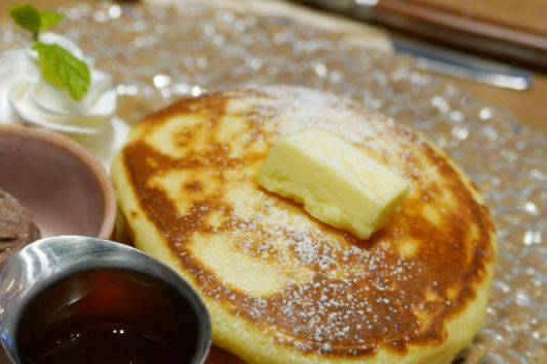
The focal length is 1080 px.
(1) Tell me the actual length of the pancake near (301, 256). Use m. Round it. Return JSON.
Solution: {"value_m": 0.11}
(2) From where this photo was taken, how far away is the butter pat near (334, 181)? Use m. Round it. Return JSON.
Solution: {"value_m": 0.31}
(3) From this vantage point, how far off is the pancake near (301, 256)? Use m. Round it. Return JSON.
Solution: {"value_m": 0.31}
